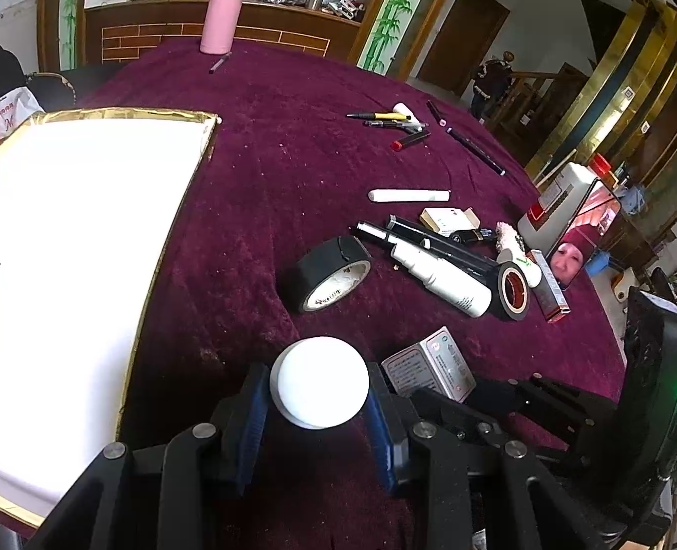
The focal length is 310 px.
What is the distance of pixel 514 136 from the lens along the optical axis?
279.4cm

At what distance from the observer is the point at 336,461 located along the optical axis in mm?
153

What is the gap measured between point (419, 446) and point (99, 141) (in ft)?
1.139

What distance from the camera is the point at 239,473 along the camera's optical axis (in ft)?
0.208

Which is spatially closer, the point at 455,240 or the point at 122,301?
the point at 122,301

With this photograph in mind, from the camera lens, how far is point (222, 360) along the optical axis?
16.6cm

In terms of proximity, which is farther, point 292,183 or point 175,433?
point 292,183

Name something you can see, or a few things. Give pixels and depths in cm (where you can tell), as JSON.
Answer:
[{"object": "white bottle", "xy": [319, 381], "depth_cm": 9.1}, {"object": "gold-rimmed white tray", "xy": [61, 255], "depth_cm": 15.1}, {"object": "phone", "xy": [584, 233]}]

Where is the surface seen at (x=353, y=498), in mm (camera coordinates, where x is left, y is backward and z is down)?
(-11, -142, 127)

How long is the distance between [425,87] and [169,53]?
4.294 meters

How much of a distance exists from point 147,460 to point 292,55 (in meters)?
0.762

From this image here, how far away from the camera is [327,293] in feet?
0.712

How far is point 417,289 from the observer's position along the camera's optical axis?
10.31 inches

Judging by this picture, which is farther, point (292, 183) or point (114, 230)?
point (292, 183)

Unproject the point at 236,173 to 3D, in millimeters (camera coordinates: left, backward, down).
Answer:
(95, -270, -97)

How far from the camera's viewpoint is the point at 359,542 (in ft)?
0.408

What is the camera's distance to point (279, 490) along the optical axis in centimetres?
13.3

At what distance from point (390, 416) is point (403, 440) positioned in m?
0.011
